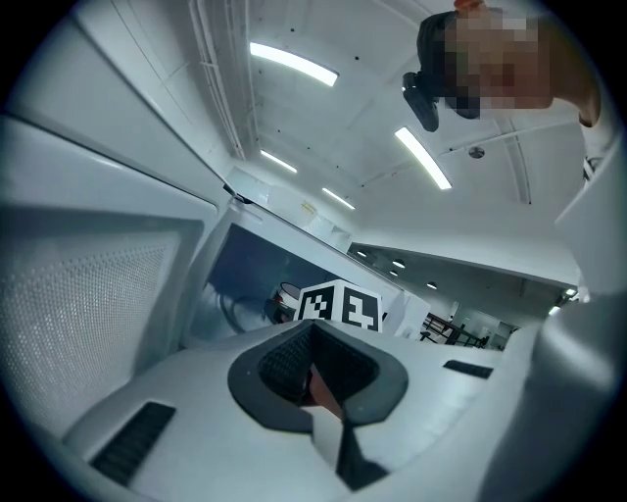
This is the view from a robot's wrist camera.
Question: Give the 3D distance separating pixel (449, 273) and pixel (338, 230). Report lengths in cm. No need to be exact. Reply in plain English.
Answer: distance from pixel (449, 273) to pixel (338, 230) is roughly 475 centimetres

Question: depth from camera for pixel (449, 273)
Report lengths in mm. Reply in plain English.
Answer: From where the picture was taken, pixel (449, 273) is about 4538 millimetres away.

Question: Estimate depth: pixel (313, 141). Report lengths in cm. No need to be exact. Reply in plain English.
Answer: Relative to the camera, pixel (313, 141) sits at a depth of 369 centimetres.

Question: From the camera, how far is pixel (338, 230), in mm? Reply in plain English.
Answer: Pixel (338, 230) is at a depth of 5599 millimetres.

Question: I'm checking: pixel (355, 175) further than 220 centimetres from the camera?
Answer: yes

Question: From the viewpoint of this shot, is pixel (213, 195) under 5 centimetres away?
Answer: no

